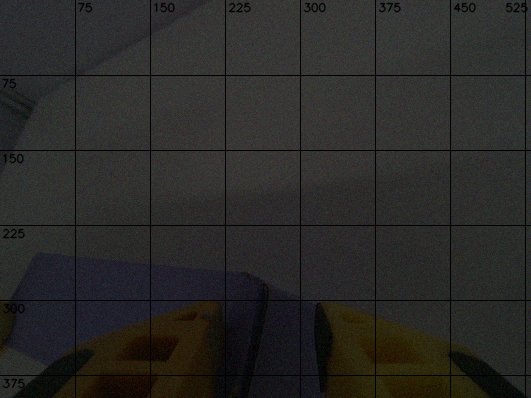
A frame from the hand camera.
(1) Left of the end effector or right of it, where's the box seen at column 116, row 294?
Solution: Left.
